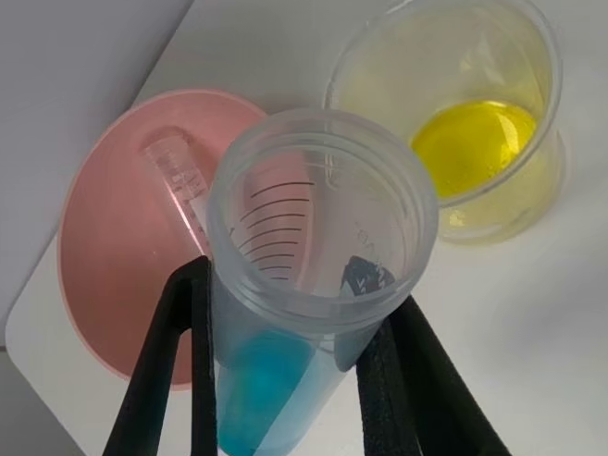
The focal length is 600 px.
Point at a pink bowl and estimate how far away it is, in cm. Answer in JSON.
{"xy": [126, 244], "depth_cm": 35.4}
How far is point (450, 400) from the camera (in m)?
0.09
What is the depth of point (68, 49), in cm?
34.6
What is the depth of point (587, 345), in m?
0.27
